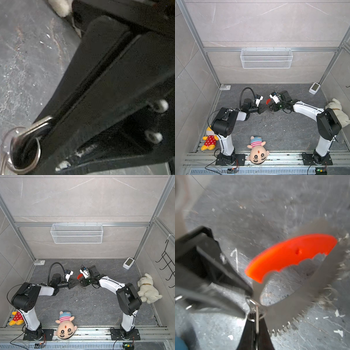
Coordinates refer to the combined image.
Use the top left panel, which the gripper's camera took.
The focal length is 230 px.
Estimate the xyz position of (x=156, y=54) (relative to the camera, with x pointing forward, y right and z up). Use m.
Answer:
(0.104, 0.024, 0.013)

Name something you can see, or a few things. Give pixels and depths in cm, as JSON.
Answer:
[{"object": "keys", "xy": [24, 149], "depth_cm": 9.9}]

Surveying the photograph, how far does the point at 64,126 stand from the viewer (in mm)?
100

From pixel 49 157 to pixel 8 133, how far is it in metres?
0.173

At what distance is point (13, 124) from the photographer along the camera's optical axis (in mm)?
269

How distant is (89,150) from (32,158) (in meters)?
0.032

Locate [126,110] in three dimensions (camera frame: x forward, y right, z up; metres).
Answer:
(0.102, 0.013, -0.008)

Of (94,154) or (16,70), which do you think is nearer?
(94,154)

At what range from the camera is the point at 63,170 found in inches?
4.32

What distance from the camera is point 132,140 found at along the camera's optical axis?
0.133 m

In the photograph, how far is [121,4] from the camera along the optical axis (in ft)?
0.410

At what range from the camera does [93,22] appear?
0.121 meters

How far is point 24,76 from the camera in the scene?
1.116 feet

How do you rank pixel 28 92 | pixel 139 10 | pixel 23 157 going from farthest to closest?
pixel 28 92
pixel 139 10
pixel 23 157

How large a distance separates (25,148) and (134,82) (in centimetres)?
5.0

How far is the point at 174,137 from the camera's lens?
0.131m

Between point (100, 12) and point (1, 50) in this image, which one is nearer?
point (100, 12)
